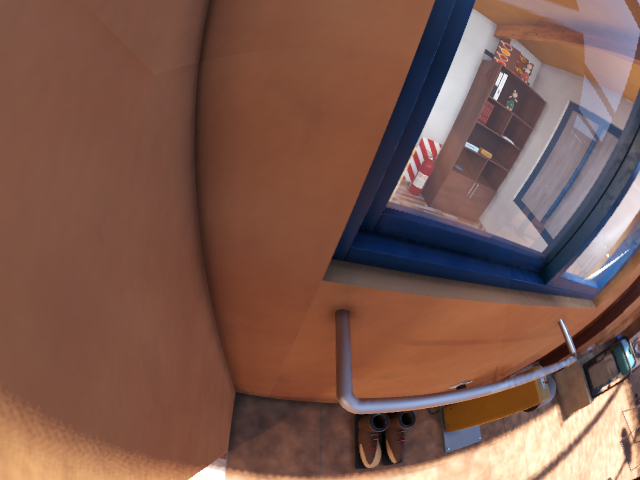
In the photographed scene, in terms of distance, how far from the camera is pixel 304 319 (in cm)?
37.1

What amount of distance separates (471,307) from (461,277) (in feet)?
0.198

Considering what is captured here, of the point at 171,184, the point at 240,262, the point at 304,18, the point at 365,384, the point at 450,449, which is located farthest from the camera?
the point at 450,449

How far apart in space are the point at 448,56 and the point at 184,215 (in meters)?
0.304

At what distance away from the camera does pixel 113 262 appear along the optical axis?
9.9 centimetres

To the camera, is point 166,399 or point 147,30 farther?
point 166,399

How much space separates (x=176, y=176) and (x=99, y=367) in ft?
0.470

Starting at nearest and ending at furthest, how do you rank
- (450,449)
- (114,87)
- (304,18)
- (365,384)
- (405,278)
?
(114,87), (304,18), (405,278), (365,384), (450,449)

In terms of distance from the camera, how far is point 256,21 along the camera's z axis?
0.114 meters

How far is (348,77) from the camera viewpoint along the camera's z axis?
0.472 feet

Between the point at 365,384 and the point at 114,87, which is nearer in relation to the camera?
the point at 114,87

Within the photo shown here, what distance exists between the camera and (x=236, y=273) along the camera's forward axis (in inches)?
11.59

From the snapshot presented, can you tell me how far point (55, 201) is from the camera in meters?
0.052

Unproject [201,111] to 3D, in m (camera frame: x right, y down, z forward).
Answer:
(-0.093, -0.101, 0.159)

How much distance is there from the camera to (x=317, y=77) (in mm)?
145

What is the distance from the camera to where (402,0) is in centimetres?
10.0

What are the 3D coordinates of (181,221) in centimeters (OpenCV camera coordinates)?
(-12.2, -1.6, 19.1)

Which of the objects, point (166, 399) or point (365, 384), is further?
point (365, 384)

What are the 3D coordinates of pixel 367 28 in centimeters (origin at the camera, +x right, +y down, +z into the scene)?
(3.2, -14.1, 11.8)

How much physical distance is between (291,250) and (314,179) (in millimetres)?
91

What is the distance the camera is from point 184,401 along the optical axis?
230 mm

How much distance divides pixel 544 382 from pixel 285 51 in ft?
3.961

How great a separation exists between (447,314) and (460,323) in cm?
6.6
